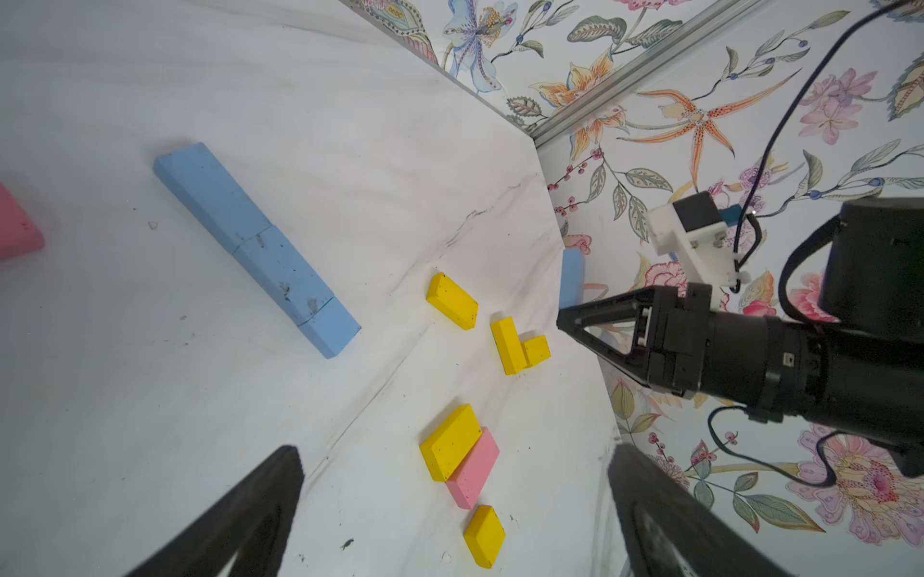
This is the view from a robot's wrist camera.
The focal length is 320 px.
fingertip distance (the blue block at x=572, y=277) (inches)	9.5
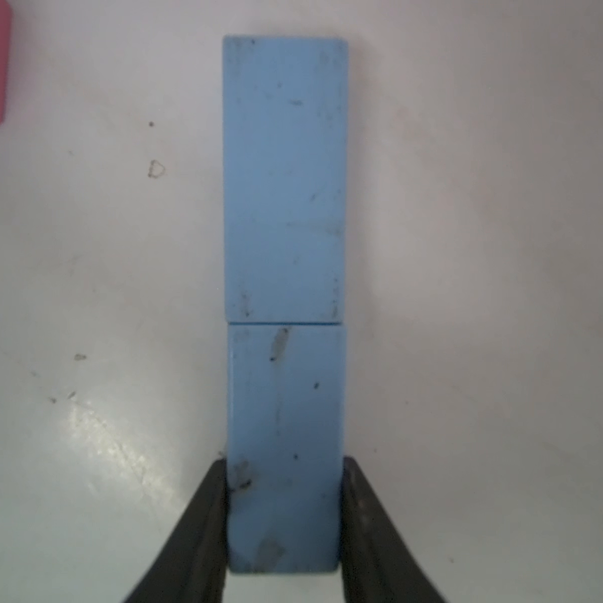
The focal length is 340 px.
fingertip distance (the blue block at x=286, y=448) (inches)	0.7
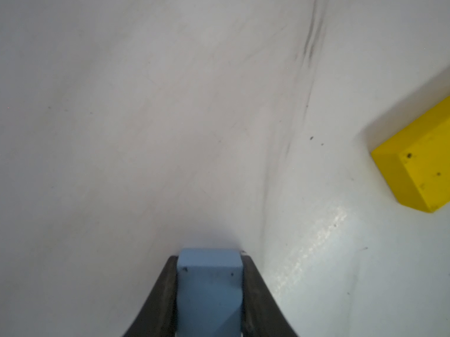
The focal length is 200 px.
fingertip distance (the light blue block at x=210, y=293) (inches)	0.5
